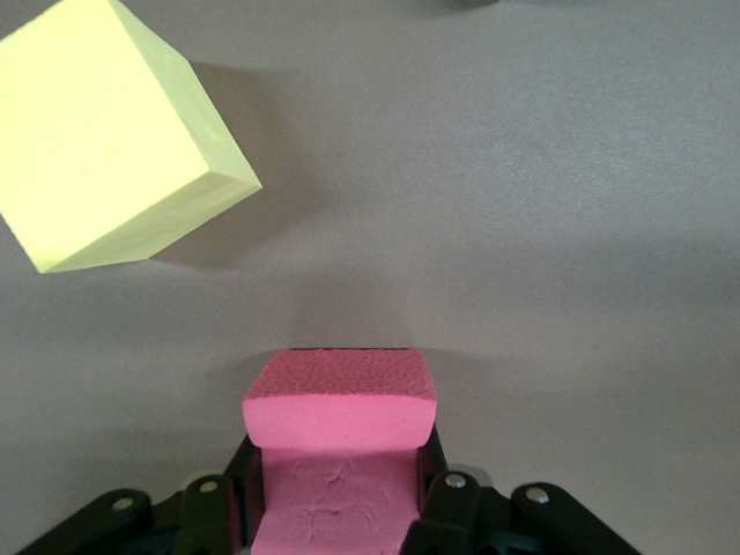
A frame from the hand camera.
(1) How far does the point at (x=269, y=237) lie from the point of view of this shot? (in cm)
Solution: ~19.0 cm.
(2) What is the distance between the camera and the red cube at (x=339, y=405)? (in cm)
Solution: ~13.2 cm.
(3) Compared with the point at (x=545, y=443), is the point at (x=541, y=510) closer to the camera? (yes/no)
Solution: Yes.
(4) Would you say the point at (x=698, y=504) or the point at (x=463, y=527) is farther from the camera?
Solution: The point at (x=698, y=504).
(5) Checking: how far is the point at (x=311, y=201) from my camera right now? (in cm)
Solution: ~18.8 cm.
